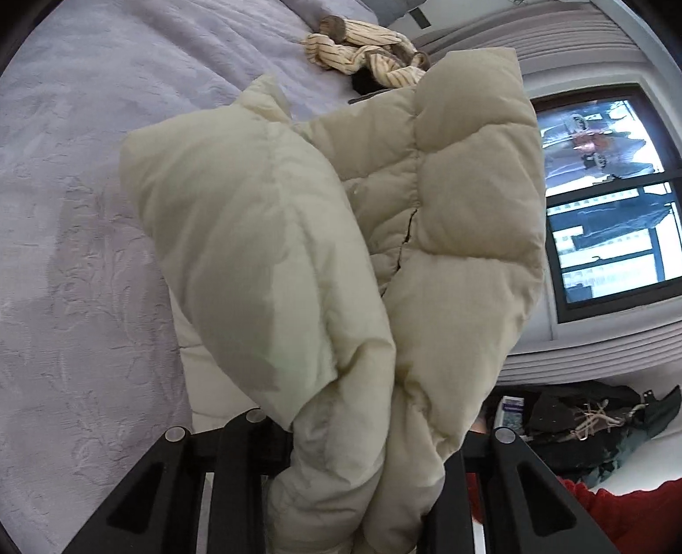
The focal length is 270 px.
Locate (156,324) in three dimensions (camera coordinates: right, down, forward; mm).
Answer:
(-123, 30, 148)

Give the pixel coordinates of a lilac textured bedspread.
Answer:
[74, 214]

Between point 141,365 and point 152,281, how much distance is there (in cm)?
5.8

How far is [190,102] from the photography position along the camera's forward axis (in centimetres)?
20.3

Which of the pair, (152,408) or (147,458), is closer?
(147,458)

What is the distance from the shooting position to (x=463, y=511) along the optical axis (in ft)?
0.13

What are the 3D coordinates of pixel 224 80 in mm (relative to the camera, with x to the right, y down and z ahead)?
(-150, -259, 261)

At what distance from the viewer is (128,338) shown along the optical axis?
13.0cm

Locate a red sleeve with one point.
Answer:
(638, 518)

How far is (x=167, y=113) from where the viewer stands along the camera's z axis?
0.18 m

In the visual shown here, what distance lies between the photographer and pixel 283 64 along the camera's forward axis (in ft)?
1.21

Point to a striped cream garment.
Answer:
[360,52]

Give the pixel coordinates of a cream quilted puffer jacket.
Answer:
(426, 223)

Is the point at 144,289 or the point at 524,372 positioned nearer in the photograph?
the point at 144,289

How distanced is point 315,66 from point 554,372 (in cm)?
125.8

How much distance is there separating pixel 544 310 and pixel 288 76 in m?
1.26

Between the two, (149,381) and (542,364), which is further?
(542,364)

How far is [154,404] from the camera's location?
0.14 m

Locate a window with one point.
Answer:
(602,201)

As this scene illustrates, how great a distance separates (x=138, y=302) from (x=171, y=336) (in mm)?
34

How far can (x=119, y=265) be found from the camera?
13.6 cm

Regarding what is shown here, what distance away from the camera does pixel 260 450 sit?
0.211ft
